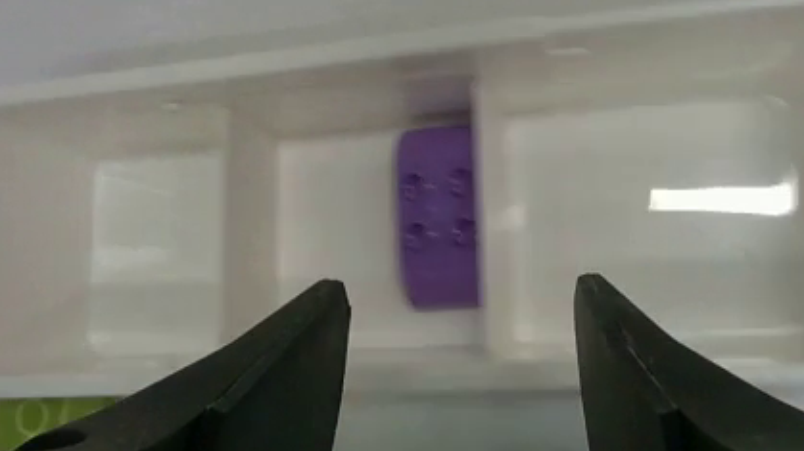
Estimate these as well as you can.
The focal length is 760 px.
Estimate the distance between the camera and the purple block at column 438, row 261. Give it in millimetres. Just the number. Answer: 237
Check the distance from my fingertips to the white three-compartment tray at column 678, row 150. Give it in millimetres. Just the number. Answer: 124
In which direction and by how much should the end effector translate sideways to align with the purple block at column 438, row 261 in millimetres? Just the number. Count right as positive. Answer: -10
